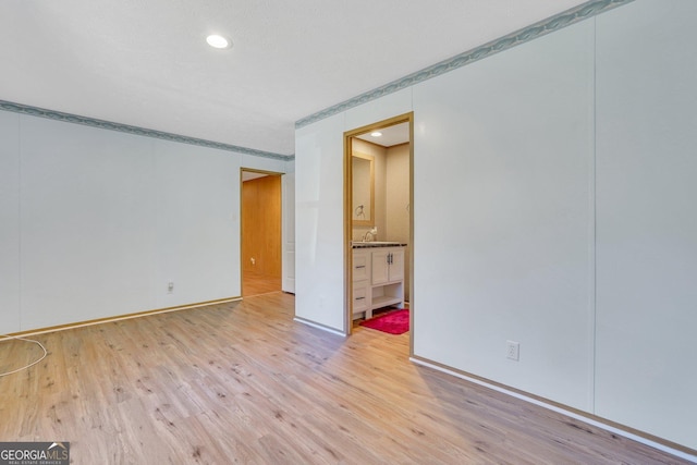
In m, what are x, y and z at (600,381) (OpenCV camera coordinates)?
(1.47, 0.87, 1.79)

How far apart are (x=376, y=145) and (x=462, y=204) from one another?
9.69 feet

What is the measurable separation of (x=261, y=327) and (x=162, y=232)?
6.67ft

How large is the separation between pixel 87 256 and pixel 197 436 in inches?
125

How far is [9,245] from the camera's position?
327cm

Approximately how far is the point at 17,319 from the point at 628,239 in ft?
17.9

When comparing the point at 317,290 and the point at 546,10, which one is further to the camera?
the point at 317,290

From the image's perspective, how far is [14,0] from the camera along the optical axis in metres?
1.80

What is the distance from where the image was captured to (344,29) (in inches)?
82.3

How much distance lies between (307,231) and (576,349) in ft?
9.19

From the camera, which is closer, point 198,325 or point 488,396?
point 488,396

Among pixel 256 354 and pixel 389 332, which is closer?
pixel 256 354

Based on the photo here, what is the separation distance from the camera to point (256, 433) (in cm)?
176

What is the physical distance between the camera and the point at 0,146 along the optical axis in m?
3.23

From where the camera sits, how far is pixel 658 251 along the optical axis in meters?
1.63

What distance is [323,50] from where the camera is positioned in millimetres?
2336

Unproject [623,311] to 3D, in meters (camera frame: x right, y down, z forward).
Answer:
(1.54, 0.44, 1.72)

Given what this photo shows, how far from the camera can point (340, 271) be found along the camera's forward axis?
11.2 feet

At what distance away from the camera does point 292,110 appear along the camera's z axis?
354cm

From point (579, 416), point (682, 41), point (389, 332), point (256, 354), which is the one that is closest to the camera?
point (682, 41)

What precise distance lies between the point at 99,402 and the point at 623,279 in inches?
132

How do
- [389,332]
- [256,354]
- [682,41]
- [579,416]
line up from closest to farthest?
[682,41]
[579,416]
[256,354]
[389,332]

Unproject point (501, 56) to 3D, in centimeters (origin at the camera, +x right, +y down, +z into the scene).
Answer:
(109, -125, 219)
